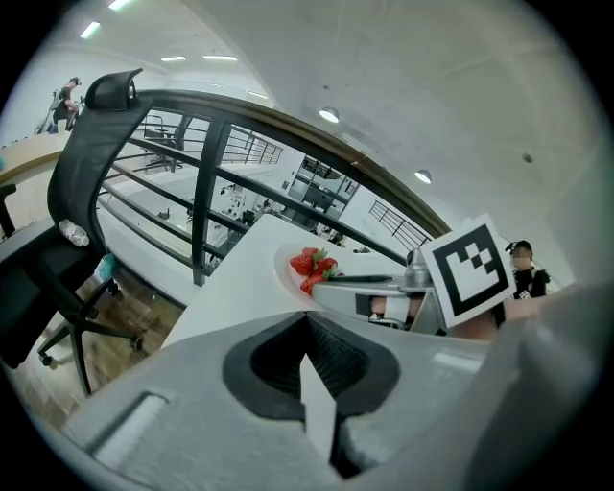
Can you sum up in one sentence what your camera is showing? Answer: A fisheye view past a gripper shows red strawberries on a pale plate on a white table, with a square black-and-white marker, a black office chair, a dark railing and people in the background of a bright indoor space.
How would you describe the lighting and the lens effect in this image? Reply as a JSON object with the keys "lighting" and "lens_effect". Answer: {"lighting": "bright indoor ceiling lights", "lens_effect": "strong fisheye distortion with dark corners"}
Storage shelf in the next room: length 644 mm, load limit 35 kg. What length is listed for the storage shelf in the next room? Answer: The storage shelf's listed length is 644 mm.
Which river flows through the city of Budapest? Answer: The Danube
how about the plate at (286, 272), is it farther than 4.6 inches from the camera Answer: Yes
